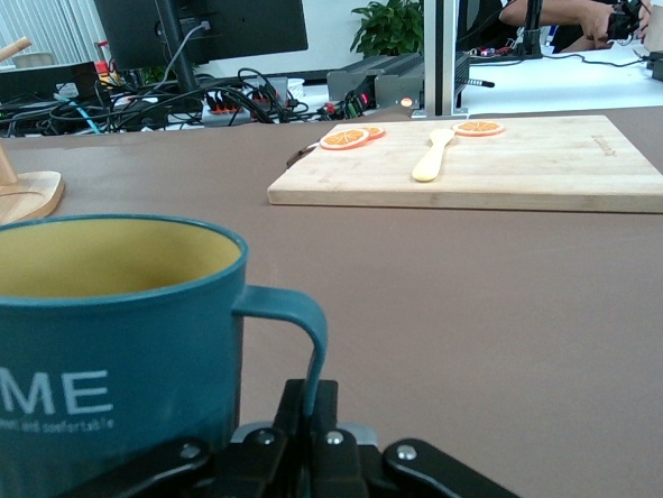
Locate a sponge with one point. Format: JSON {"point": null}
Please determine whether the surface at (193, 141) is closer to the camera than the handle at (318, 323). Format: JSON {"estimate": false}
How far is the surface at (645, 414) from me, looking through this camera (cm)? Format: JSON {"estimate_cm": 17}
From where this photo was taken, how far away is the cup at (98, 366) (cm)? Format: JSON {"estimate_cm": 9}
